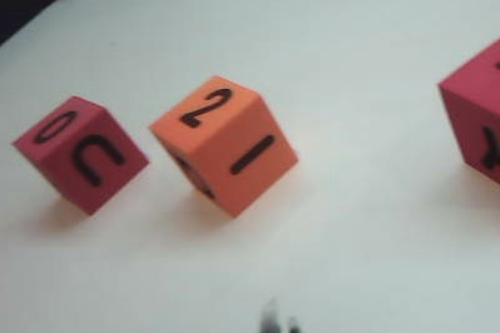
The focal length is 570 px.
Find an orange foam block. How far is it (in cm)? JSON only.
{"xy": [226, 144], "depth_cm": 29.9}
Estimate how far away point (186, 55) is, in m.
0.51
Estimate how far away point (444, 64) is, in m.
0.35
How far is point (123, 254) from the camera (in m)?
0.33
